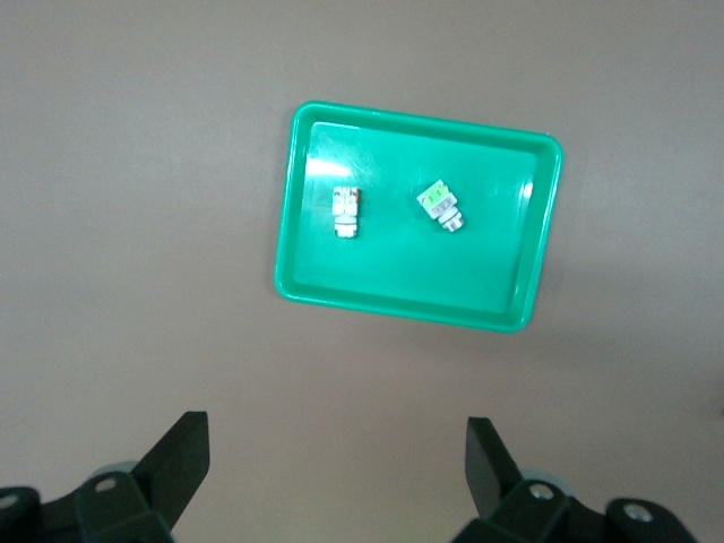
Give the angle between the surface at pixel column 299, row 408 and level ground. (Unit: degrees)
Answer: 0
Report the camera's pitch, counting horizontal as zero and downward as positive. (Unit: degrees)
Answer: 81
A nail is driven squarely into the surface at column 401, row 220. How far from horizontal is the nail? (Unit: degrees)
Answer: 90
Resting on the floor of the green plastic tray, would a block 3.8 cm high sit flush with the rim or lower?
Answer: no
